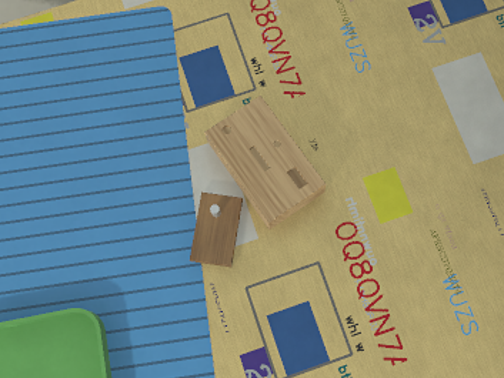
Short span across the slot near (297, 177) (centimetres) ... 1.0 centimetres
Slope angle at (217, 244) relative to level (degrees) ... 0°
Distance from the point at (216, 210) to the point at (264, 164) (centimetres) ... 6.1 centimetres
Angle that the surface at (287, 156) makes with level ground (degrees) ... 0°
